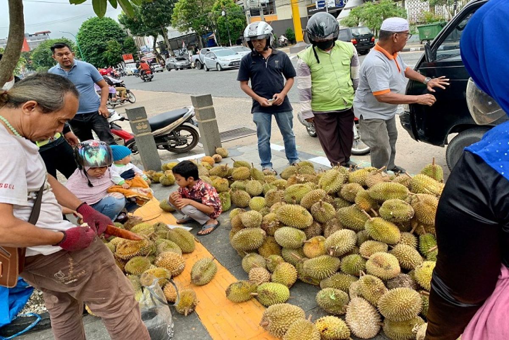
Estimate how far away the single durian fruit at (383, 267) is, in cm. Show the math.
Endpoints: (365, 266), (400, 266)
Real size ≈ 21.2 cm
Size in pixels = 400 - 365 = 35 px
Focal length ≈ 360 px
Depth = focal length · real size / size in pixels = 360 · 21.2 / 35 = 218.1 cm
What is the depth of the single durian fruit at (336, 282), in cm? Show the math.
Endpoints: (319, 286), (357, 278)
Real size ≈ 24.8 cm
Size in pixels = √((357 - 319)² + (286 - 278)²) = 39 px
Depth = focal length · real size / size in pixels = 360 · 24.8 / 39 = 228.9 cm
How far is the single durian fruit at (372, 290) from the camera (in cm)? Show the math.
Endpoints: (358, 279), (382, 295)
Real size ≈ 16.8 cm
Size in pixels = √((382 - 358)² + (295 - 279)²) = 29 px
Depth = focal length · real size / size in pixels = 360 · 16.8 / 29 = 208.6 cm
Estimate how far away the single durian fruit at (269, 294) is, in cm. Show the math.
Endpoints: (253, 294), (290, 294)
Real size ≈ 24.0 cm
Size in pixels = 290 - 253 = 37 px
Depth = focal length · real size / size in pixels = 360 · 24.0 / 37 = 233.5 cm
